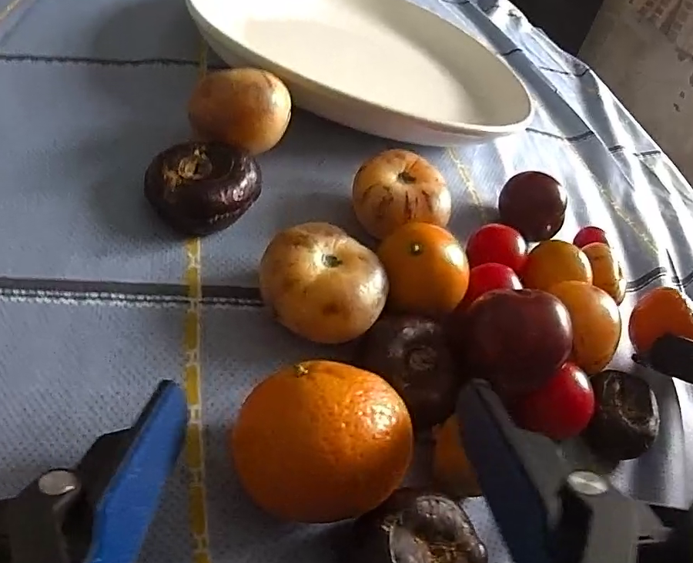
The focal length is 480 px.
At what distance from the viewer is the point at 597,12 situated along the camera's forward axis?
137.9 centimetres

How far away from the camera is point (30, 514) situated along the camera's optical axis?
0.197 ft

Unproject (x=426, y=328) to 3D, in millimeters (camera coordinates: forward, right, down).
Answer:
(166, 28, 17)

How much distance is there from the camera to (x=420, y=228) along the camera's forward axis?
0.576 ft

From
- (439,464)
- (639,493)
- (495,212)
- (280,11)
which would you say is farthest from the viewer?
(280,11)

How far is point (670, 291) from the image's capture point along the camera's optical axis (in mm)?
194

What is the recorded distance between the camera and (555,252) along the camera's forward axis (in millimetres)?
208

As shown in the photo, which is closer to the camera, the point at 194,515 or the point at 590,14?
the point at 194,515

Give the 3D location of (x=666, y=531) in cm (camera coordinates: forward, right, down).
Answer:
(6.5, 6.0, 4.7)

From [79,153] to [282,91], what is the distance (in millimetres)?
97

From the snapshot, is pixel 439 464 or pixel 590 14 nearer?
pixel 439 464

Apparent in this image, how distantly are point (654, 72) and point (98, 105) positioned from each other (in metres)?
1.74

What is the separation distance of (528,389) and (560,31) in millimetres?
1713

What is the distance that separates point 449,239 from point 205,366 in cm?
9.9

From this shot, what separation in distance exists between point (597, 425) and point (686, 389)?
10.9cm

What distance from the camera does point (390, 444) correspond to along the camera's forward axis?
11.2cm

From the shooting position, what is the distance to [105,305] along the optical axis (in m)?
0.15

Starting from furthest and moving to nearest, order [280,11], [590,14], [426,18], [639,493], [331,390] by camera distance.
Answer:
1. [590,14]
2. [426,18]
3. [280,11]
4. [639,493]
5. [331,390]

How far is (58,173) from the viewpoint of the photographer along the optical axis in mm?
174

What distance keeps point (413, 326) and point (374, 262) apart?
26 millimetres

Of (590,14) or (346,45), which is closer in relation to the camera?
(346,45)

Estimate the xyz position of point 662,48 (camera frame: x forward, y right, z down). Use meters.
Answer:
(1.229, 1.111, -0.793)

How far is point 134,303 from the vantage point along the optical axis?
153mm
